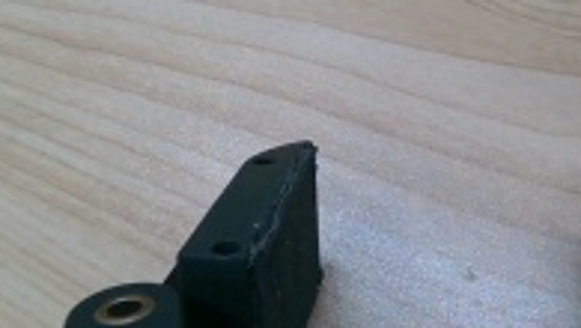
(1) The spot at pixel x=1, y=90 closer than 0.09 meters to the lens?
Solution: no
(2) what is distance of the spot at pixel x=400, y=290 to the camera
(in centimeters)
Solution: It's roughly 10.4 centimeters from the lens.
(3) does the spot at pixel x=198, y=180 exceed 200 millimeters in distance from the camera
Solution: no
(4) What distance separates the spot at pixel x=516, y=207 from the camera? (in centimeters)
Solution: The depth is 10.9 centimeters.
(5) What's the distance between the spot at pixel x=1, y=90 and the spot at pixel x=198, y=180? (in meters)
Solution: My estimate is 0.049 meters.
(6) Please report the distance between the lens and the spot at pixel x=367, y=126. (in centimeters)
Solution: That's 12.5 centimeters.
